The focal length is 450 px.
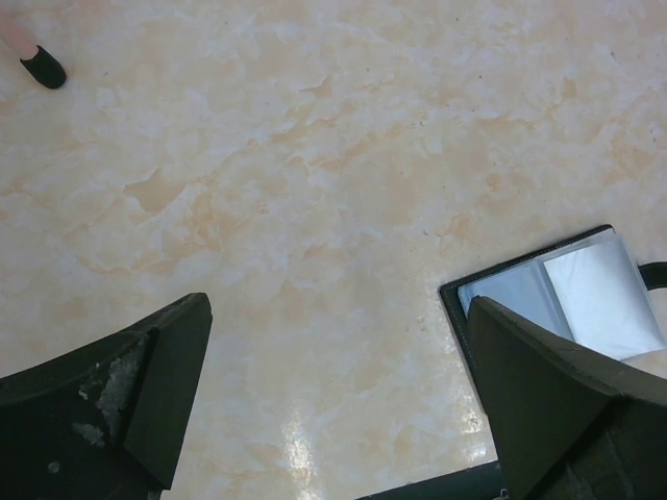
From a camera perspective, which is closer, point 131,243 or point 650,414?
point 650,414

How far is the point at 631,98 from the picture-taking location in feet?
1.28

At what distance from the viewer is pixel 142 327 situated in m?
0.11

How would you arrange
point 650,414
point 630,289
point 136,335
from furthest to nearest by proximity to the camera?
point 630,289 > point 136,335 > point 650,414

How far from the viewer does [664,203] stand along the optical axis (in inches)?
14.93

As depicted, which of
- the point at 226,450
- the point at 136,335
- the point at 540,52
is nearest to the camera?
the point at 136,335

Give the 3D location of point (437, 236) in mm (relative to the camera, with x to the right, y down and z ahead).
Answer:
(80, -10, 349)

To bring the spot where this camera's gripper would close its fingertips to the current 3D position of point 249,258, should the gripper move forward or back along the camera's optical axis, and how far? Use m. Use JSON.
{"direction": "forward", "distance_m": 0.179}

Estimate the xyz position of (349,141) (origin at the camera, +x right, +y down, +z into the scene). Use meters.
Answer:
(0.012, -0.084, 0.350)

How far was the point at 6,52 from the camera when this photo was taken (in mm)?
325

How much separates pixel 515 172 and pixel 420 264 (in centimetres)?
11.2

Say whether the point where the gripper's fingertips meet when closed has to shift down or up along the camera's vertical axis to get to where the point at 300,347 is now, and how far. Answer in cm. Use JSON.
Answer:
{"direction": "down", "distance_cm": 5.1}

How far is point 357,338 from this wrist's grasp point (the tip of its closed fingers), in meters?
0.19

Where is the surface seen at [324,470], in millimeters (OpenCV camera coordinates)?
(-6, 155, 315)

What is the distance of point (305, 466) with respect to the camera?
0.31m

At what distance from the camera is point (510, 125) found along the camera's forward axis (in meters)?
0.37

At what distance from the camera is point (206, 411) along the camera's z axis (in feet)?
1.02

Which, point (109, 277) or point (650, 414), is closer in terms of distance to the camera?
point (650, 414)

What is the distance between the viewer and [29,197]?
12.34 inches

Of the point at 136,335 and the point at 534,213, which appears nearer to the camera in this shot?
the point at 136,335

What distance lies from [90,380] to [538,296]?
0.33 m

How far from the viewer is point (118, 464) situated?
3.51 inches

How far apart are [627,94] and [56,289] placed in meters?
0.48

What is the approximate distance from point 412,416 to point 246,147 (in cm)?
23.4

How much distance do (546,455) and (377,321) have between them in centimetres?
24.1

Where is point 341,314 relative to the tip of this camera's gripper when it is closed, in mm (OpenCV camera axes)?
(5, 28, 182)

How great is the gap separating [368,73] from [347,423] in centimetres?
26.9
